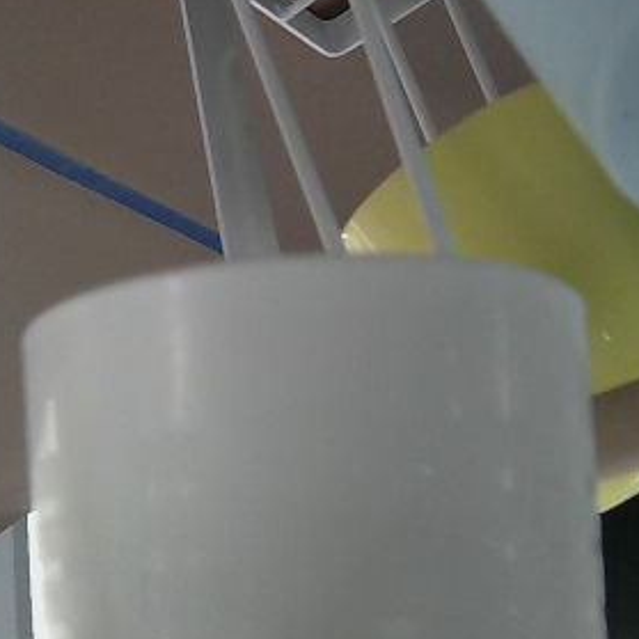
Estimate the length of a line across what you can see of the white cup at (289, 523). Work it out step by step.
True size ~ 5.3 cm
Endpoints: (38, 535), (594, 509)
Apparent size = sqrt((594 - 38)**2 + (535 - 509)**2) = 557 px
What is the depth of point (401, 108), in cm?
18.9
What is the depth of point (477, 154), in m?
0.228
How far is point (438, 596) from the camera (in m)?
0.088
